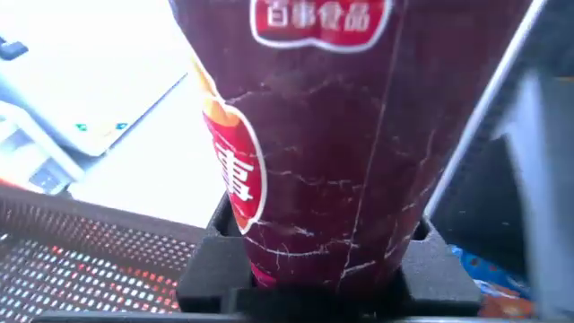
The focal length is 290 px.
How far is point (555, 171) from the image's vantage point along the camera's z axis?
237 mm

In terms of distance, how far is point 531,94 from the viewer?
1.008 feet

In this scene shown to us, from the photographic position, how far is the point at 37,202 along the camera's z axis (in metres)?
0.347

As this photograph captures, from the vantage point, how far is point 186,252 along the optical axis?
0.311 metres

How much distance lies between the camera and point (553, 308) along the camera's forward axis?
0.193 metres

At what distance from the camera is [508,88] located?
353mm
